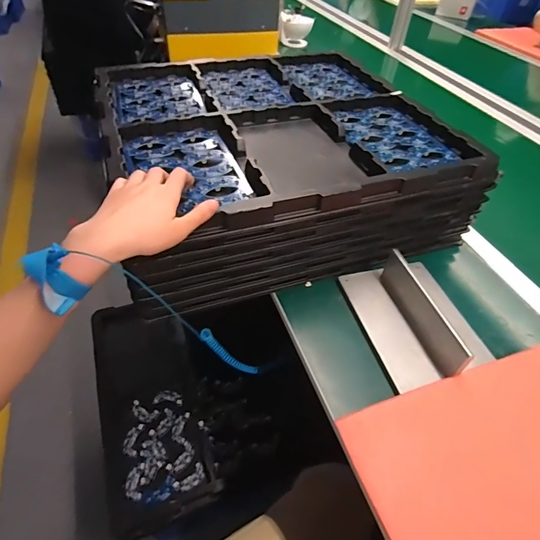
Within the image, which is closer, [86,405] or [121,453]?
[121,453]

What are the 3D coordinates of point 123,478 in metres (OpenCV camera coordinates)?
(-0.278, 0.395, 0.700)

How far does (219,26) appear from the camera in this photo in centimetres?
105.7

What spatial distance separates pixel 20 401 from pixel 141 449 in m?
0.623

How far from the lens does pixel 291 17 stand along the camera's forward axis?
127.9 cm

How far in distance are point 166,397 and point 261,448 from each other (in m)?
0.234

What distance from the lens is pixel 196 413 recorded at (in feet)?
2.574

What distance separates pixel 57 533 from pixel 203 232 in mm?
998

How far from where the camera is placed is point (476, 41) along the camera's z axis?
1.822m

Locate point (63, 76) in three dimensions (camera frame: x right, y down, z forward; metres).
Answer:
(-0.845, -0.789, 1.513)

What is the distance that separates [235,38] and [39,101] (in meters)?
1.866

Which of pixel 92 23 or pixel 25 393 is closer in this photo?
pixel 25 393

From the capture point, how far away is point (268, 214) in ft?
1.440

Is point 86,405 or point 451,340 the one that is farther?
point 86,405

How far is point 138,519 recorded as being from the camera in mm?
669

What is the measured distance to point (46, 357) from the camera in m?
1.158

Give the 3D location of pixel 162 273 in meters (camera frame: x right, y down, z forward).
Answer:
(-0.126, 0.004, 0.432)

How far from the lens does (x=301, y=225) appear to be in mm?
463

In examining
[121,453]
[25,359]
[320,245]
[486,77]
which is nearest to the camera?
[25,359]

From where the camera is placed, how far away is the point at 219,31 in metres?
1.065

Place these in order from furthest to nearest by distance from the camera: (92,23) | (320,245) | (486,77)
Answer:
(486,77)
(92,23)
(320,245)

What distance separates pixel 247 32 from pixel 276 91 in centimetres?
53.1

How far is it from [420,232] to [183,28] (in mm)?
887
